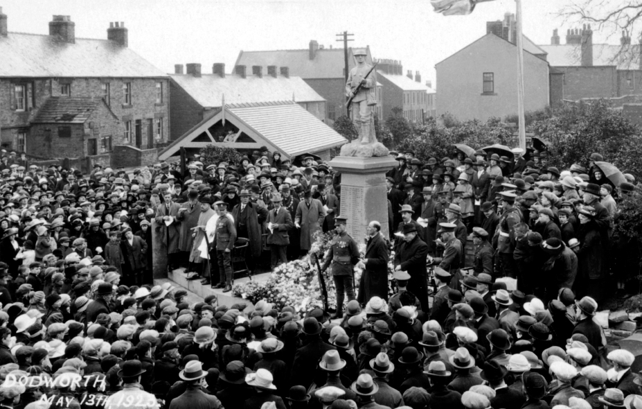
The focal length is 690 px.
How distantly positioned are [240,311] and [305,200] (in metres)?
5.91

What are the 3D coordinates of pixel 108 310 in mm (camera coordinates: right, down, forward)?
(-2966, 1483, 9656)

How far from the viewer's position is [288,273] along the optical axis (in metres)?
13.2

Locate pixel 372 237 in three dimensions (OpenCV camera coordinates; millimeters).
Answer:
(808, 512, 10766)

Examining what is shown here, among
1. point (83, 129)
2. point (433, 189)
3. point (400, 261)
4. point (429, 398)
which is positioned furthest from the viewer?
point (83, 129)

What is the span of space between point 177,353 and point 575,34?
207 feet

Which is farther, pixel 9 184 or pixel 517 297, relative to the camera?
pixel 9 184

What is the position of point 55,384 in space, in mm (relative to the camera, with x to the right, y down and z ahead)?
(-2612, 1770, 6816)

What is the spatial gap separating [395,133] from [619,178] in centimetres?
3766

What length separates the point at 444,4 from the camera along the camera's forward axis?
1936 centimetres

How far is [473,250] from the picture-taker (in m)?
11.8

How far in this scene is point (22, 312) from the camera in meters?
9.58

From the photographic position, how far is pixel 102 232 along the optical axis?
14.3 metres

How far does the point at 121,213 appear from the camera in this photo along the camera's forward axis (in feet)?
48.8

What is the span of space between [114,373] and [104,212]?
28.4 feet

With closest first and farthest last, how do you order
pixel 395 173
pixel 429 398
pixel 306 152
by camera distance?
pixel 429 398, pixel 395 173, pixel 306 152

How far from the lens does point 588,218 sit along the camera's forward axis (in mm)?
10727

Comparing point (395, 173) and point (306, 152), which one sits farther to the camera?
point (306, 152)

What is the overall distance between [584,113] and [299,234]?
9.54 meters

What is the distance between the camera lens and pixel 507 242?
11016 mm

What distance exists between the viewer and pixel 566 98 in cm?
5112

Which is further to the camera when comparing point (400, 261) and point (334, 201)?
point (334, 201)

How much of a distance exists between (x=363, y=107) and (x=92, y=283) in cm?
644
